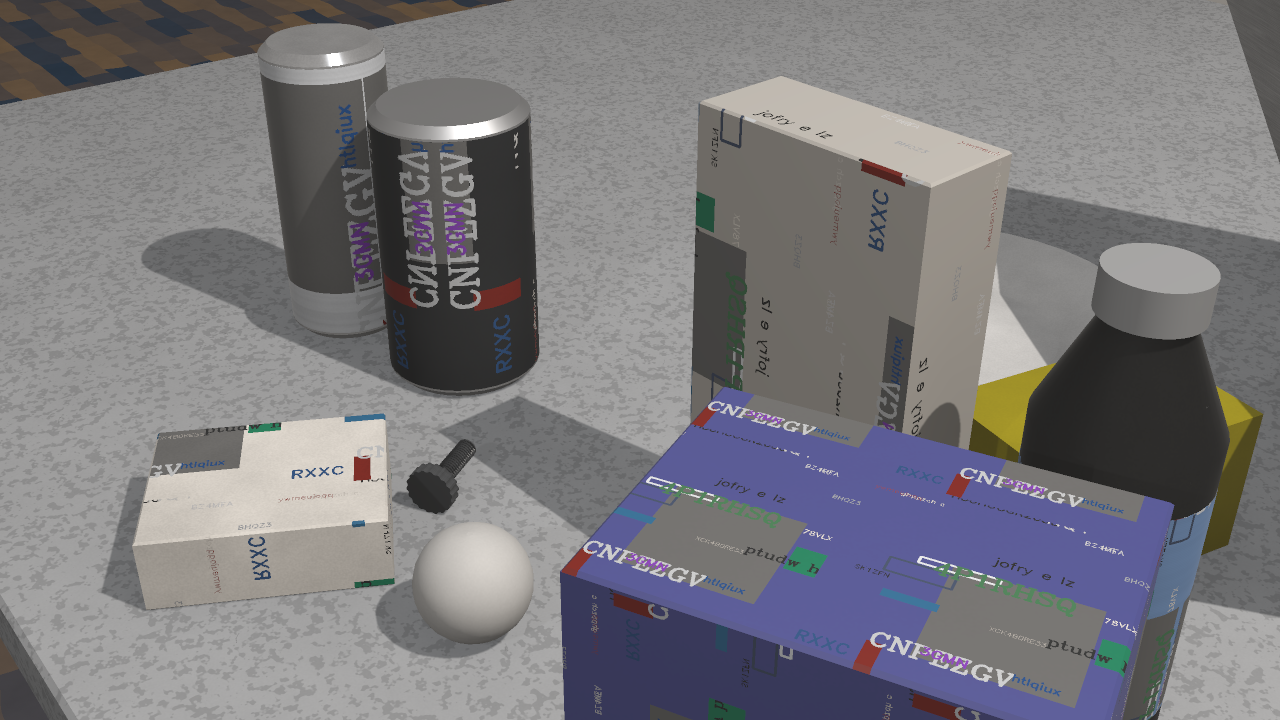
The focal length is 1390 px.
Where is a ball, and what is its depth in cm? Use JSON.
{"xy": [472, 582], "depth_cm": 43.8}
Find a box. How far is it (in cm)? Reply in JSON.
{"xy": [266, 512], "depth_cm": 47.6}
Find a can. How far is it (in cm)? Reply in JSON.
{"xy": [326, 172], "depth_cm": 59.5}
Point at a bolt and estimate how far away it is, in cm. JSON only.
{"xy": [439, 480], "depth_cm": 51.5}
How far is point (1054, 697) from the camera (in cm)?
20.7
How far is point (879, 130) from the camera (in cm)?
40.7
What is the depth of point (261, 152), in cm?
83.9
